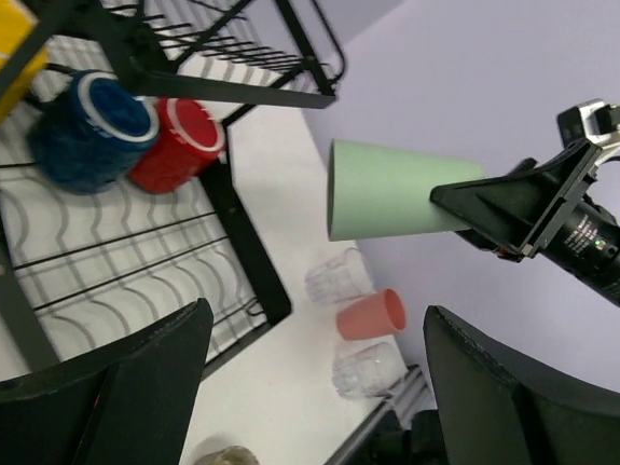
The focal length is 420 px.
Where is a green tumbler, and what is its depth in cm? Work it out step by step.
Position in the image: (380, 183)
Endpoints: (405, 151), (405, 234)
Apparent span = 234 − 151 = 83 px
Physical span ≈ 6.9 cm
Distance = focal length × physical span ÷ apparent span = 420 × 6.9 ÷ 83 = 34.9 cm
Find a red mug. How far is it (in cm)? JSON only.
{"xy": [190, 142], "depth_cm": 43.9}
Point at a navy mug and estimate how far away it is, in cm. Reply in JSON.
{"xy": [92, 134], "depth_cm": 35.9}
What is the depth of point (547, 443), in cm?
6.4
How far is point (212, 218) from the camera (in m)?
0.557
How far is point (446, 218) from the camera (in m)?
0.352
